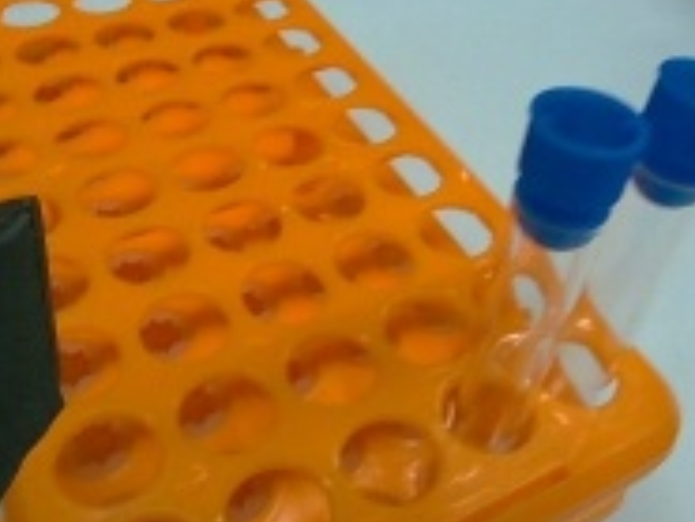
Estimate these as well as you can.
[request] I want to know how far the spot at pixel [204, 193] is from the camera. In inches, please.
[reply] 7.8 in
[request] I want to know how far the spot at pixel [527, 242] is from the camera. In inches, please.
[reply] 4.8 in
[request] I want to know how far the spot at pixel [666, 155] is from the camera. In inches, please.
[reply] 4.8 in
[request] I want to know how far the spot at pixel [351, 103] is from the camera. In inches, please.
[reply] 9.0 in
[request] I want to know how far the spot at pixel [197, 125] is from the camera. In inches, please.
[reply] 8.7 in
